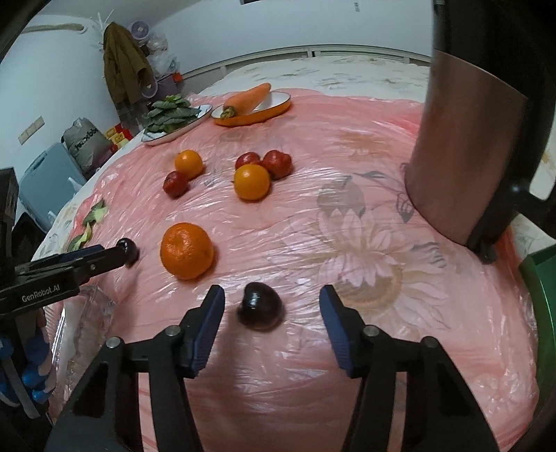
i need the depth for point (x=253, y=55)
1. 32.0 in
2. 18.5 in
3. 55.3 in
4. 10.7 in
3
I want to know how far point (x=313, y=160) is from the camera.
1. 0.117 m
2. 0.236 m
2
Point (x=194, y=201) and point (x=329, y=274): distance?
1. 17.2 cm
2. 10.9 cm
1
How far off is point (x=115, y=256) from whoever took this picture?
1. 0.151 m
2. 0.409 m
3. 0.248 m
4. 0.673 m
1
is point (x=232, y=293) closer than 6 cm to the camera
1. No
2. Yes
1
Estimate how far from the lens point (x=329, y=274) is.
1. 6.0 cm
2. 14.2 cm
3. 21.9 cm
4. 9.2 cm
2
